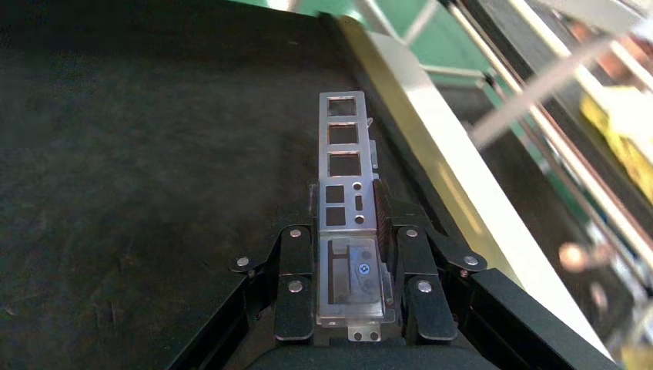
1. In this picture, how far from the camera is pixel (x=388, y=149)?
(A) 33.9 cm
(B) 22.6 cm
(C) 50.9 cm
A
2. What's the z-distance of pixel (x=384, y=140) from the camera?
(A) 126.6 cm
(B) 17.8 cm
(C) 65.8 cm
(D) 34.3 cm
D
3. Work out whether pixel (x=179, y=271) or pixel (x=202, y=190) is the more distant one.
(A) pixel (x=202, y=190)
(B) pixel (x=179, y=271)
A
